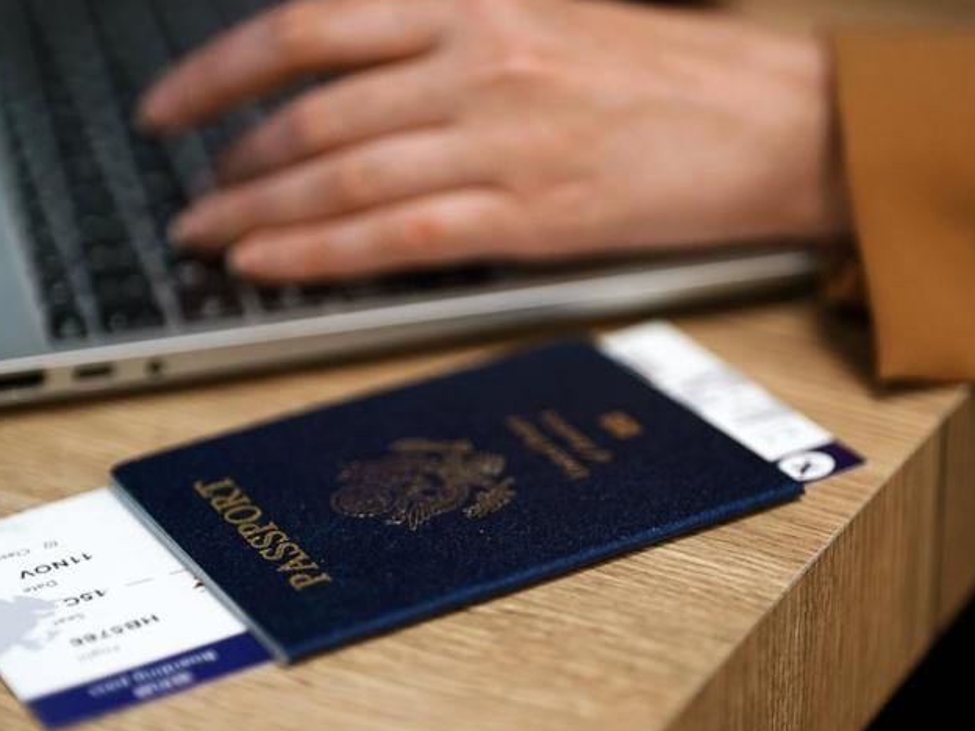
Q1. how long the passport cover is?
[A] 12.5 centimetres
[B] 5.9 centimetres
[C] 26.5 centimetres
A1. A

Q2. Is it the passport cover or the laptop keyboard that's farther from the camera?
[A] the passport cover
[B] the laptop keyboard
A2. B

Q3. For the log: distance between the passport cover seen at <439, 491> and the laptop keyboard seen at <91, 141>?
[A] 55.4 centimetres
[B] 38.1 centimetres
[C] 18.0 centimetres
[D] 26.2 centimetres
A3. C

